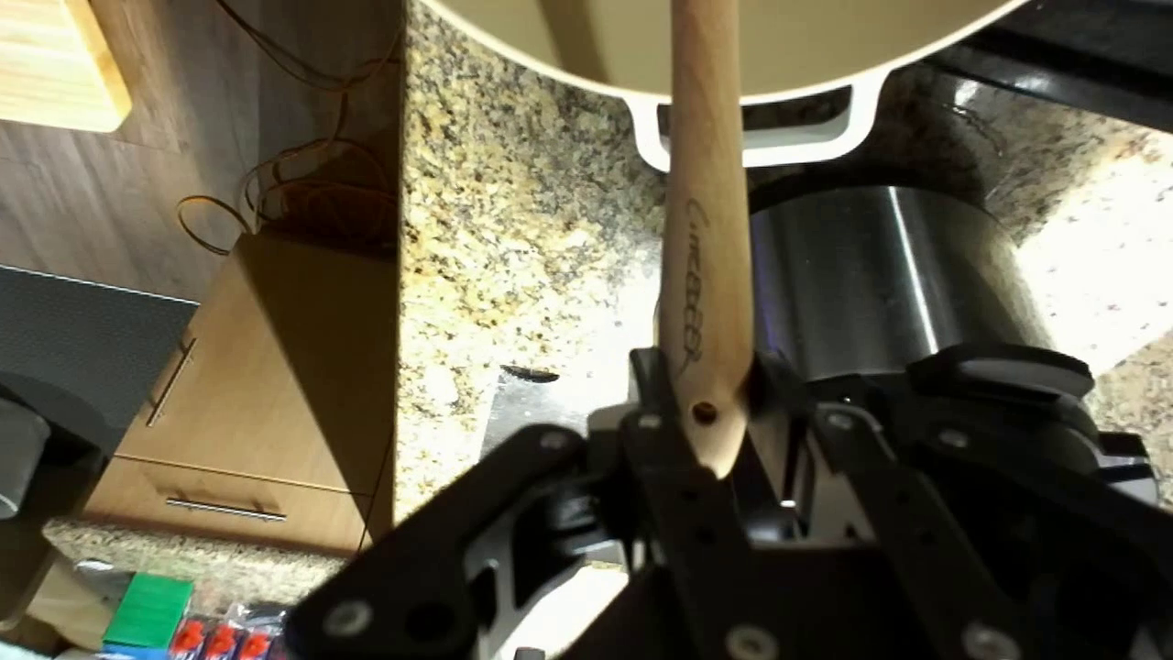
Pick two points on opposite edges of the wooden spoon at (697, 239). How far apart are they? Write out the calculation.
Actual size: about 2.1 cm
Edge pixels: (663, 239), (749, 239)
Size in pixels = 749 - 663 = 86 px
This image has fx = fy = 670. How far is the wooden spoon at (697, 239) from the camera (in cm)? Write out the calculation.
Distance from the camera = focal length * actual size / size in pixels = 670 * 2.1 / 86 = 16.4 cm
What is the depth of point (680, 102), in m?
0.17
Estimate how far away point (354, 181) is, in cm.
159.9
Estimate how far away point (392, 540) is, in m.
0.09
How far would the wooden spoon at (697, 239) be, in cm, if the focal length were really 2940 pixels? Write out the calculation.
Distance from the camera = focal length * actual size / size in pixels = 2940 * 2.1 / 86 = 71.8 cm
